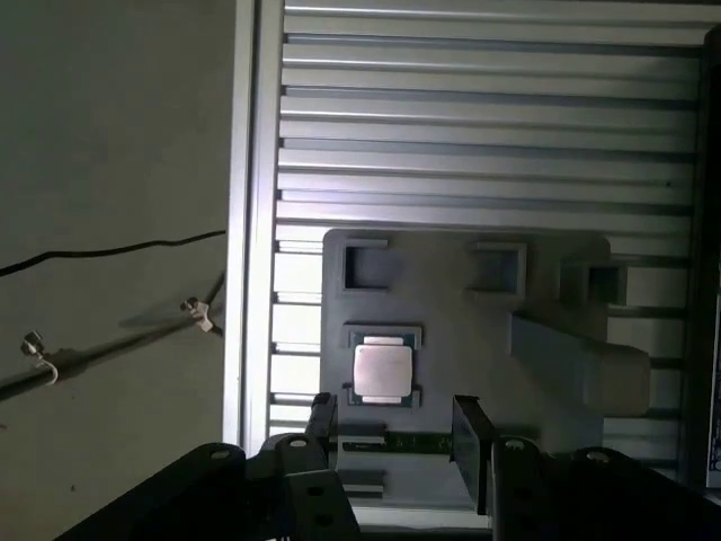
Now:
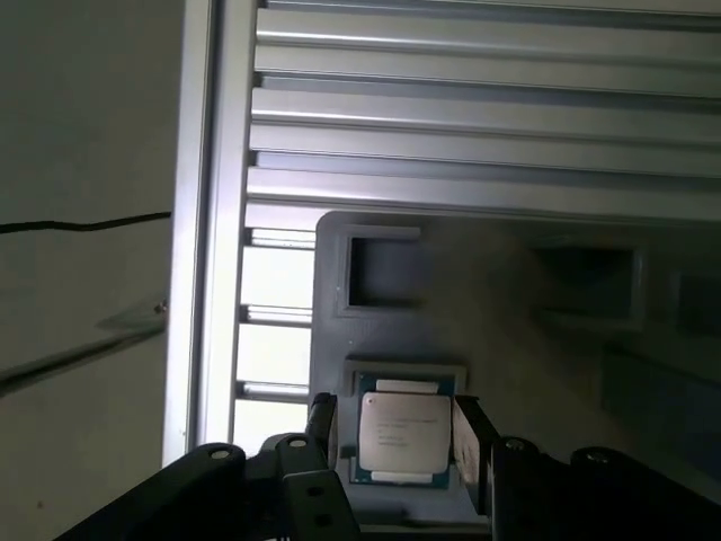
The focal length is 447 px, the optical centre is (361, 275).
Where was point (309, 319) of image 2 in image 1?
[319, 300]
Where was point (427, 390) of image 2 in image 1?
[396, 343]
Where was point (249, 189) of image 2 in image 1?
[277, 215]
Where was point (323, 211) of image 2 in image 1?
[328, 228]
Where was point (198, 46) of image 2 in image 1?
[242, 121]
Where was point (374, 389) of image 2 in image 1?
[362, 342]
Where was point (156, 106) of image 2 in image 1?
[169, 125]
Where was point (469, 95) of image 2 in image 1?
[421, 150]
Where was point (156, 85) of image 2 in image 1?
[168, 106]
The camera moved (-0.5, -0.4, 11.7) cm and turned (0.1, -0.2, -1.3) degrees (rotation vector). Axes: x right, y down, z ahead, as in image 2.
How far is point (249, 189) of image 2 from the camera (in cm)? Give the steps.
Same point in image 1: (277, 215)
Lens distortion: small
Without the rotation = (277, 215) rotated by (-0.1, 0.2, 1.3) degrees = (280, 214)
Shift in x = 280 - 249 = 31 px
Pixels from centre = 280 - 361 = -81 px
Depth = (focal length · move right - pixels from centre · move ahead) / shift = (447 · (-0.5) - (-81) · 11.7) / 31 = (-223.5 - (-947.7)) / 31 = 724.2 / 31 = 23.4 cm
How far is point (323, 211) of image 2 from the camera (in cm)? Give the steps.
Same point in image 1: (328, 228)
Lens distortion: small
Without the rotation = (328, 228) rotated by (-0.1, 0.2, 1.3) degrees = (331, 228)
Shift in y = 228 - 211 = 17 px
Pixels from centre = 228 - 275 = -47 px
Depth = (focal length · move down - pixels from centre · move ahead) / shift = (447 · (-0.4) - (-47) · 11.7) / 17 = (-178.8 - (-549.9)) / 17 = 371.1 / 17 = 21.8 cm
